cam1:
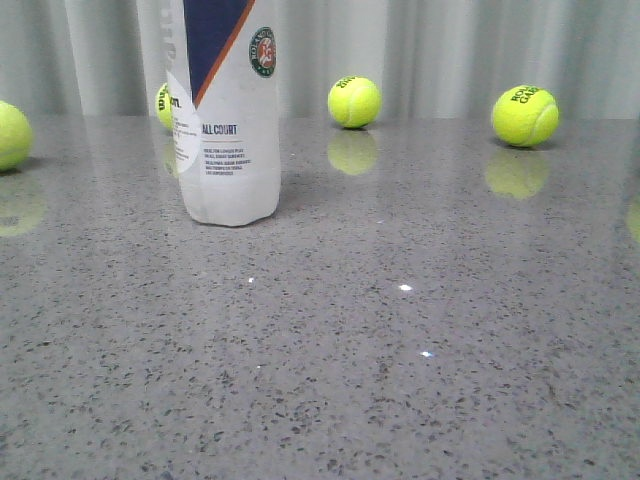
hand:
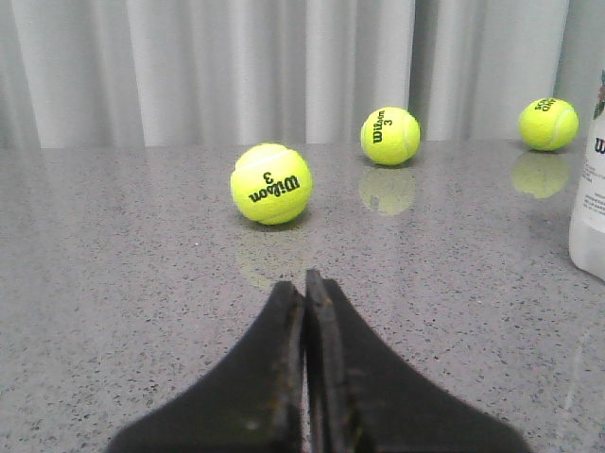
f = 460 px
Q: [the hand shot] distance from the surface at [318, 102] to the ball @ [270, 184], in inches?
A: 12.4 in
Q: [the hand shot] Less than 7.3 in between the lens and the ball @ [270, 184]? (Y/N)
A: N
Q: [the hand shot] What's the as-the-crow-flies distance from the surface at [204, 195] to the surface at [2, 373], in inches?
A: 10.3 in
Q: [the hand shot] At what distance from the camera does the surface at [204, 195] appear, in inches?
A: 18.6 in
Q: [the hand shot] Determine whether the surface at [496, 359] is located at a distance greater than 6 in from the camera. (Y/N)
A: Y
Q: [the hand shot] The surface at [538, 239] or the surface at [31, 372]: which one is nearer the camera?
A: the surface at [31, 372]
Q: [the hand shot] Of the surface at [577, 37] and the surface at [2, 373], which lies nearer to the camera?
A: the surface at [2, 373]
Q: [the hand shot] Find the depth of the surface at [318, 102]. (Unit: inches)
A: 25.5 in
